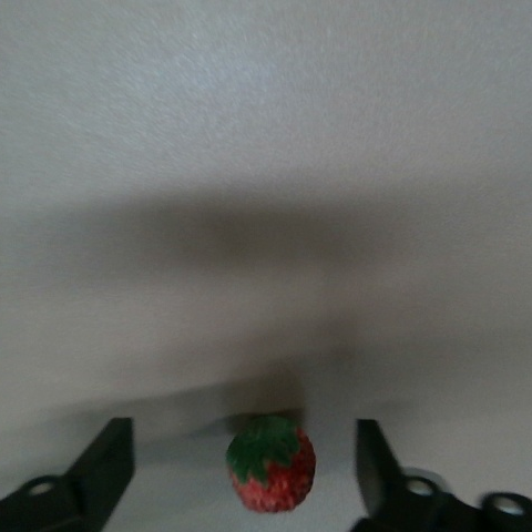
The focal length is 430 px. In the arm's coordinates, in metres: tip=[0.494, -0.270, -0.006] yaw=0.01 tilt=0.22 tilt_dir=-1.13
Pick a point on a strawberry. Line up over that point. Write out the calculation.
Strawberry: pixel (270, 463)
Where the gripper would land: (244, 433)
Offset right in the picture: about 0.008 m
Offset up in the picture: about 0.007 m, ignoring height (the point only appears below the landing spot because of the viewpoint)
Picture right, in the arm's axes = (cos(yaw), sin(yaw)) = (cos(0.01), sin(0.01)) = (1.000, 0.010)
Picture up, in the arm's axes = (-sin(yaw), cos(yaw)) = (-0.010, 1.000)
Move = offset right * picture right + offset up * picture up = 0.008 * (1.000, 0.010) + 0.007 * (-0.010, 1.000) = (0.008, 0.007) m
New position = tip + move = (0.494, -0.270) + (0.008, 0.007) = (0.502, -0.263) m
Distance to move = sqrt(0.008^2 + 0.007^2) = 0.011 m
Lined up already (within 0.02 m)? 0.011 < 0.02, so yes
